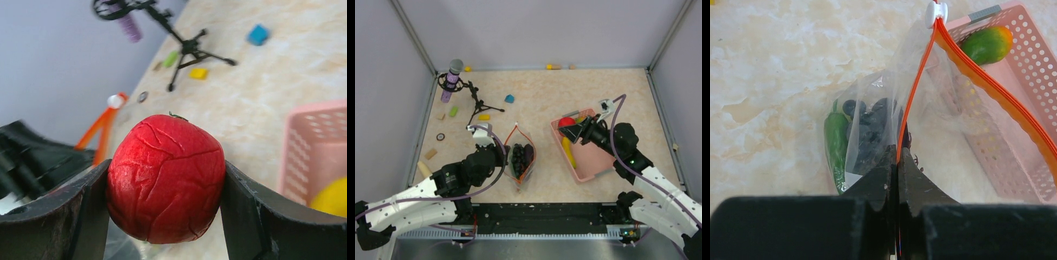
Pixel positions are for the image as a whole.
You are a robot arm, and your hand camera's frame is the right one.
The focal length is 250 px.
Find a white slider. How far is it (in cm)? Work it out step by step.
Position in the image: (937, 10)
Edges: (925, 14), (947, 14)
Span in pixels = 947 - 925 = 22 px
Real span ≈ 1.3 cm
Distance = focal length · real span / span in pixels = 250 · 1.3 / 22 = 14.8 cm
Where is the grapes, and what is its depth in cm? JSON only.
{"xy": [864, 130], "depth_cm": 27.1}
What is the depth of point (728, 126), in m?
0.289
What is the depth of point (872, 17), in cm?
40.9
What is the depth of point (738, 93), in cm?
30.2
